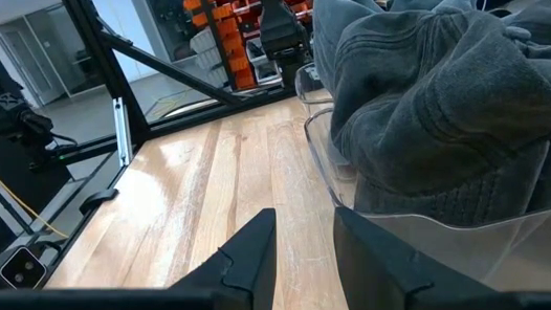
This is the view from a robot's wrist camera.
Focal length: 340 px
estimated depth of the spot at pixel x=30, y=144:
77.0 centimetres
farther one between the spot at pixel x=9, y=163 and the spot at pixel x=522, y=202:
the spot at pixel x=9, y=163
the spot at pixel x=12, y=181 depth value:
253.2 centimetres
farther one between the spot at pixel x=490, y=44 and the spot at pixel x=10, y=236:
the spot at pixel x=10, y=236
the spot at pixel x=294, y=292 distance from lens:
27.9 centimetres
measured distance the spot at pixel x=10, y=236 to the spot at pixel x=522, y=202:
323.4 centimetres
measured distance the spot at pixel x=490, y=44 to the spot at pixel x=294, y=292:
22.2 centimetres
